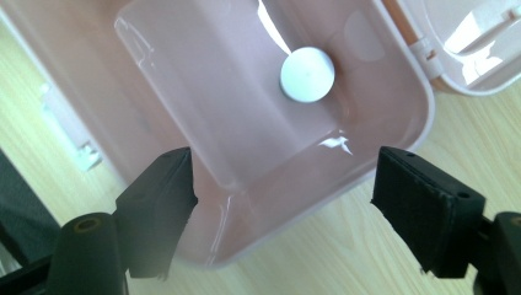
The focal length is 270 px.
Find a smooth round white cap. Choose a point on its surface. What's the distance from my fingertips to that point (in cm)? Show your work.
Where the fingertips would meet: pixel (281, 167), depth ≈ 11.2 cm
Smooth round white cap: pixel (309, 68), depth ≈ 19.6 cm
Ahead = object depth − fingertip depth = 19.6 − 11.2 = 8.4 cm
Right of the fingertips ≈ 2.7 cm
Down from the fingertips ≈ -6.7 cm
Distance = √(ahead² + right² + down²) = √(8.4² + 2.7² + (-6.7)²) = 11.1 cm
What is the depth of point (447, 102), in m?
0.255
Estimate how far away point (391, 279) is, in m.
0.278
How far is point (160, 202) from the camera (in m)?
0.070
